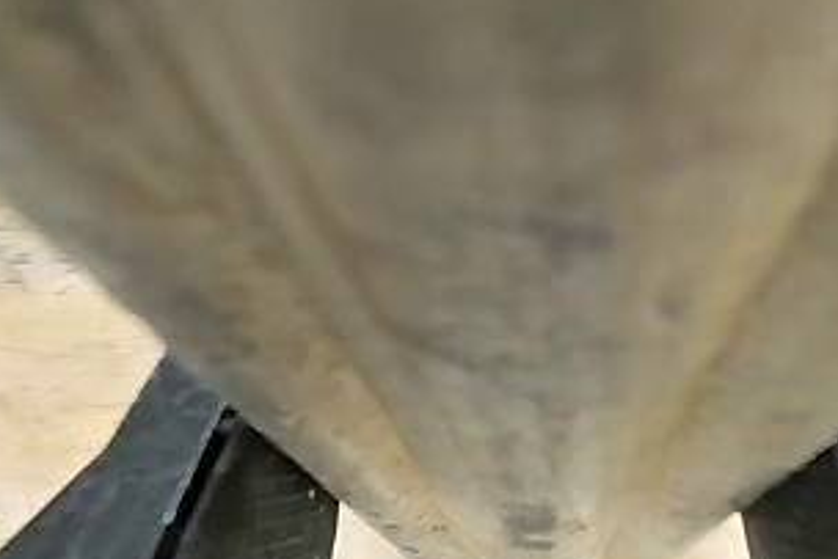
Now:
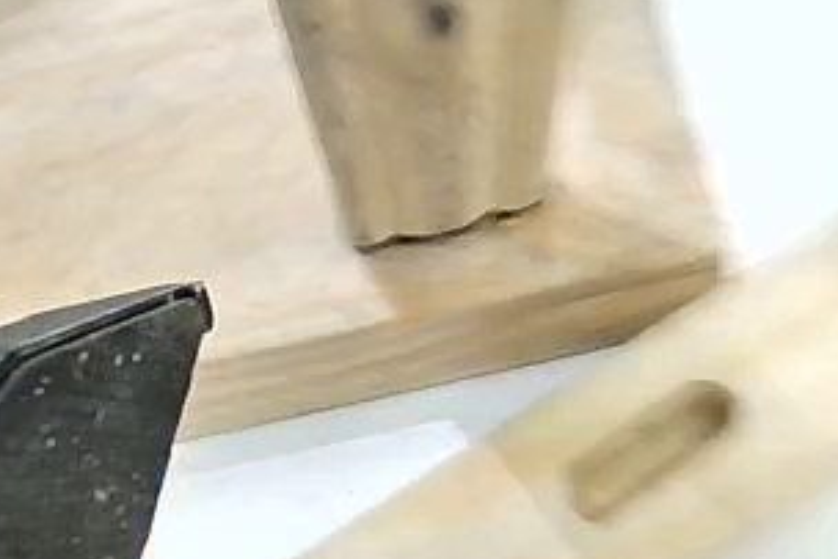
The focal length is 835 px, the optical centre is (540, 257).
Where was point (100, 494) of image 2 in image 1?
on the gripper
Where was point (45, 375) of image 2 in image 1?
on the gripper
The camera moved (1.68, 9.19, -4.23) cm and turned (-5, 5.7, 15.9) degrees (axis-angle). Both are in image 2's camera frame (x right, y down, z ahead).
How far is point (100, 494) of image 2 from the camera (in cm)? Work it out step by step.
Match in image 1: it moves with the camera, so can't triangulate
Depth by eye ≈ 7.9 cm
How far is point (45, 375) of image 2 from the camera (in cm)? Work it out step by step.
Match in image 1: it moves with the camera, so can't triangulate
Depth by eye ≈ 7.1 cm
